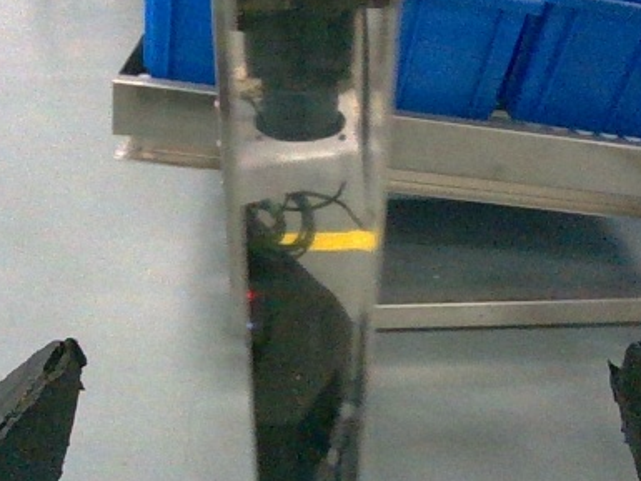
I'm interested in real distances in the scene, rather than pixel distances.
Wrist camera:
Give me the direct distance from the point at x=493, y=180 to the point at x=561, y=5. Reply in plain English. Answer: The straight-line distance between the point at x=493, y=180 and the point at x=561, y=5 is 0.226 metres.
What is the distance between the point at x=183, y=80 and the point at x=470, y=97, measured point to point? Reply in plain English. Answer: Between the point at x=183, y=80 and the point at x=470, y=97, the distance is 0.366 metres.
Compute the depth of the point at x=493, y=180 in camera coordinates. Reply in plain English. Answer: The point at x=493, y=180 lies at roughly 0.871 metres from the camera.
which of the point at x=55, y=348 and the point at x=432, y=125 does the camera see from farther away
Reply in plain English. Answer: Seen from the camera, of the point at x=55, y=348 and the point at x=432, y=125 the further one is the point at x=432, y=125.
From where this photo was taken, how far away is the point at x=127, y=84? Reply in plain English. Answer: The distance between the lens and the point at x=127, y=84 is 0.762 metres.
Distance between the point at x=432, y=125 and the point at x=127, y=84 please
Reply in plain English. Answer: The Euclidean distance from the point at x=432, y=125 to the point at x=127, y=84 measures 0.369 metres.
